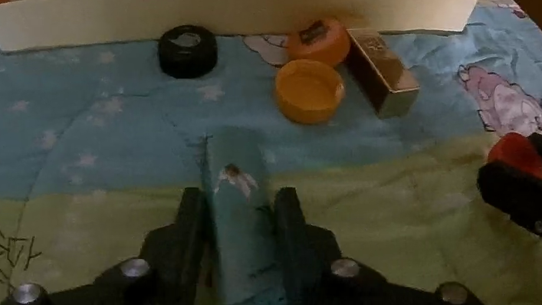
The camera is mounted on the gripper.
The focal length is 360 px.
The estimated width of the black cap is 3 cm.
The black cap appears at a camera distance of 17 cm.
